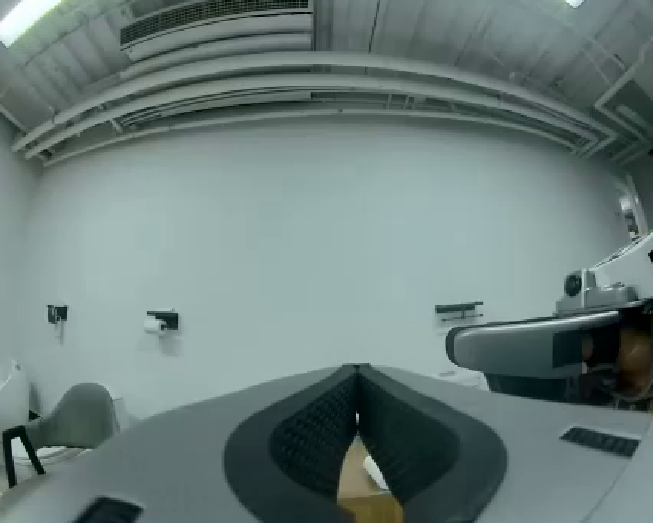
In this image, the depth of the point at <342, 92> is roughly 5.1 ft.
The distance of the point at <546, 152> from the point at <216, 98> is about 9.9 ft.
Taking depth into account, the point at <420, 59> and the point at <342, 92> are 2.2 ft apart.
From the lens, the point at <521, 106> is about 4.1 ft away.
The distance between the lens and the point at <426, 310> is 4.2 ft.
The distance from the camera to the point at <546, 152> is 5.2 ft.
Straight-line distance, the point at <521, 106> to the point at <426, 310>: 6.0 ft.
